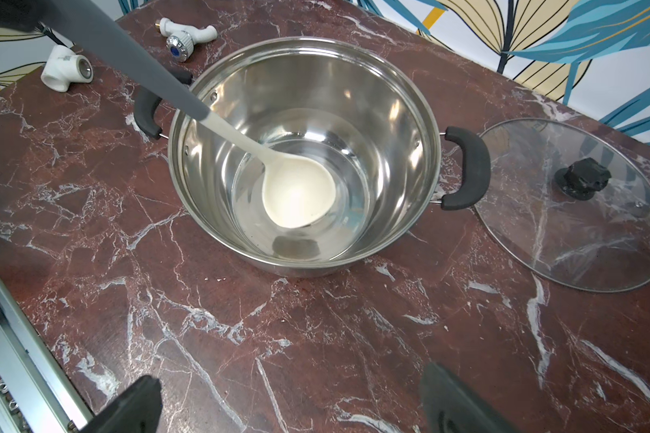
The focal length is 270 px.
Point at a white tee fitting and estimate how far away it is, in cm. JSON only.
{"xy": [67, 67], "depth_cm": 43.2}
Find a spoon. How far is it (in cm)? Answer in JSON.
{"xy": [298, 187], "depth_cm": 28.5}
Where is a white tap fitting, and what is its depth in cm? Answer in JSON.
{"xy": [184, 35], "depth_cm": 46.1}
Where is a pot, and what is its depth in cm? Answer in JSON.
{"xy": [314, 96], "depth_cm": 35.3}
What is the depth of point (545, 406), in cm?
27.4
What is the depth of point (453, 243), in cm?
34.4
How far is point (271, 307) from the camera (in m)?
0.315
